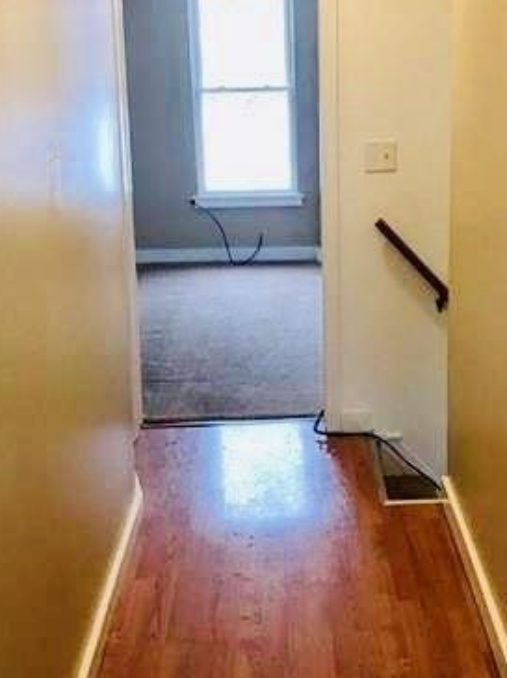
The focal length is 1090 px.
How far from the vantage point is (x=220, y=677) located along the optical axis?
2.73 m

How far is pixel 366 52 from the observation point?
3.93 meters

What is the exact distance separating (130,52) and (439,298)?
399 cm

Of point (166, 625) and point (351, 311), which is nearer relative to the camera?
point (166, 625)

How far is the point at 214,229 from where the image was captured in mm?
7720

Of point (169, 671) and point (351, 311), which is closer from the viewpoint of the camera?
point (169, 671)

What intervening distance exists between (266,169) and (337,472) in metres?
4.05

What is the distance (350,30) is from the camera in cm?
391

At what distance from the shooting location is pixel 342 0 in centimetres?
388

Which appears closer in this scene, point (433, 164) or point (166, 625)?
point (166, 625)

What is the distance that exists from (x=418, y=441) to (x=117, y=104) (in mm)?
1747

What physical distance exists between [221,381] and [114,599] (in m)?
2.10

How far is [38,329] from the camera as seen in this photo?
7.15 feet

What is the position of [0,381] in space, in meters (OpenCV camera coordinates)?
(-0.43, 0.07, 1.88)

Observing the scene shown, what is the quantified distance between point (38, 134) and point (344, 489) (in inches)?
78.8

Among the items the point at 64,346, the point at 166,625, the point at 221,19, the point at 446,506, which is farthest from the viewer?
the point at 221,19

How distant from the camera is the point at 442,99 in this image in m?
3.97

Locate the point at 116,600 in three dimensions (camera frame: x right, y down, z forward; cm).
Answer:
(-38, 72, 306)

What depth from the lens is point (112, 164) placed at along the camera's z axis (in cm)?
328

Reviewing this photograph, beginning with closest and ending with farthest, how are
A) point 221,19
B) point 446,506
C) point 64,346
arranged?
1. point 64,346
2. point 446,506
3. point 221,19

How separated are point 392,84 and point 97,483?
1.93 meters

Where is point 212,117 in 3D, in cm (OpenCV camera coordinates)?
(-28, -152, 751)

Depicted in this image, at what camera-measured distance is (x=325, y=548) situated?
11.1 feet
